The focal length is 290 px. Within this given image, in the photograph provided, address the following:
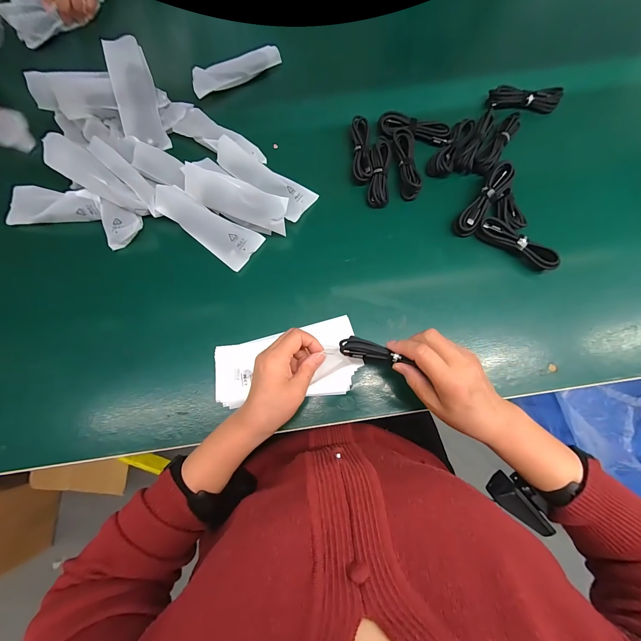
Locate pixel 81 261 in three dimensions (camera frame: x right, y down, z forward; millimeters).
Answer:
(-550, -135, 662)

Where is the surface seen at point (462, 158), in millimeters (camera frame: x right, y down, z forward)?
(212, -241, 428)

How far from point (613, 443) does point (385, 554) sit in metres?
1.399

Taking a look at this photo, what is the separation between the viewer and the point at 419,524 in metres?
0.196

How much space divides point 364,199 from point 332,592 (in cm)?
43.7

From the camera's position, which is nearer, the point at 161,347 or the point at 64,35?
the point at 64,35

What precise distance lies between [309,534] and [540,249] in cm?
43.9

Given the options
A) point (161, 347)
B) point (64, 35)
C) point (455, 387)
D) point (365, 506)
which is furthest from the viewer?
point (161, 347)

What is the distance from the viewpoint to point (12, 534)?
0.973m

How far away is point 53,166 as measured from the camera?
40.0 centimetres

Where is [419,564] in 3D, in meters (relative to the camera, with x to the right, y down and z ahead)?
(0.061, 0.150, 0.177)

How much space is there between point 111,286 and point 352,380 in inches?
29.71

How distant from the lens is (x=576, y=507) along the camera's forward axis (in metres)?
0.272

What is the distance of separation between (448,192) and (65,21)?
726 millimetres

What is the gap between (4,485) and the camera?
92.5cm

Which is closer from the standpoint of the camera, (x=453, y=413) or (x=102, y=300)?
(x=453, y=413)

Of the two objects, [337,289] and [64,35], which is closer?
[337,289]

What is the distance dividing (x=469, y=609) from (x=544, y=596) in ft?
0.173

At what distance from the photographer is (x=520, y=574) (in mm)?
174

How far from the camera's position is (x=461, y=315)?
1.301 feet

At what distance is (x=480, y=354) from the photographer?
0.385m

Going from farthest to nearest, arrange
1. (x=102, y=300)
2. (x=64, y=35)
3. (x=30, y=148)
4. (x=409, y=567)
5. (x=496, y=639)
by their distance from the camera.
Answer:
(x=102, y=300)
(x=64, y=35)
(x=30, y=148)
(x=409, y=567)
(x=496, y=639)

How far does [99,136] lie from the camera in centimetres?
42.3
